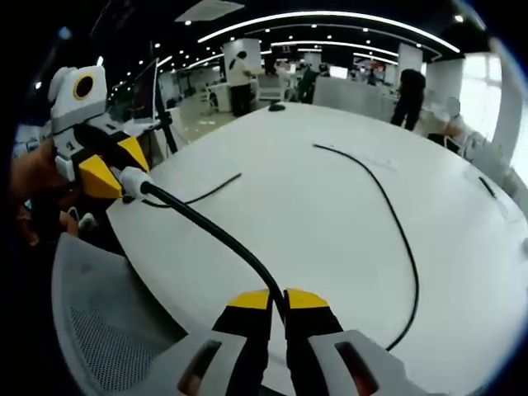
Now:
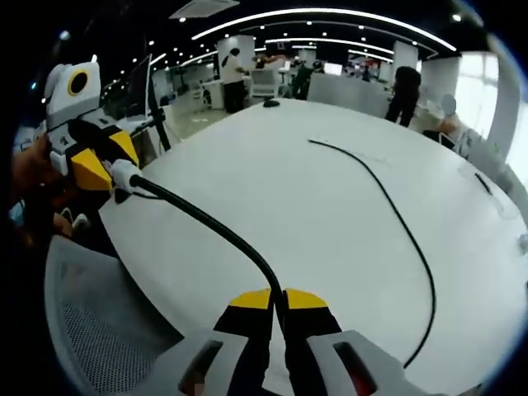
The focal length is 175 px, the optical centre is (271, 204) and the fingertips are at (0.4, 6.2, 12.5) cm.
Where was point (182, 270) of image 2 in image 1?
[187, 270]
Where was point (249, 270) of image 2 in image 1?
[250, 270]
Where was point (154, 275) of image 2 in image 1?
[160, 275]
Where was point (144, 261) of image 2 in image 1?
[151, 261]
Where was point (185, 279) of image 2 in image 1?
[189, 278]
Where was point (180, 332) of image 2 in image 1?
[184, 329]
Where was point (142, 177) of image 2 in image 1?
[153, 184]
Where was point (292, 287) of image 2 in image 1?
[293, 287]
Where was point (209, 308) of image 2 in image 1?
[211, 307]
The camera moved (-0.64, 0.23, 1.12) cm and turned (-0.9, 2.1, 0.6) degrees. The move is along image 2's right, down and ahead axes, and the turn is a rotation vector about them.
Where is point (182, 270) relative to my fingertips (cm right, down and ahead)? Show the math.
Same point in image 1: (187, 270)
Lens distortion: too large to triangulate
Estimated depth ≈ 23.4 cm
Right of the camera ≈ -13.9 cm
Down from the camera ≈ 10.2 cm
Offset = (right, down, depth) − fingertips = (-13.9, 10.2, 23.4) − (0.4, 6.2, 12.5) = (-14.3, 4.0, 10.9) cm
Would the fingertips close on that exact spot? no
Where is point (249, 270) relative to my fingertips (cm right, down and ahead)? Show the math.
Same point in image 1: (250, 270)
Lens distortion: small
With the camera's turn undone = (250, 270) rotated by (0.9, -2.1, -0.6) degrees = (244, 267)
Shift in x = 244 − 249 = -5 px, too small to triangulate
Estimated depth ≈ 23.7 cm
Right of the camera ≈ -3.2 cm
Down from the camera ≈ 9.4 cm
Offset = (right, down, depth) − fingertips = (-3.2, 9.4, 23.7) − (0.4, 6.2, 12.5) = (-3.6, 3.2, 11.2) cm
Would the fingertips close on that exact spot? no
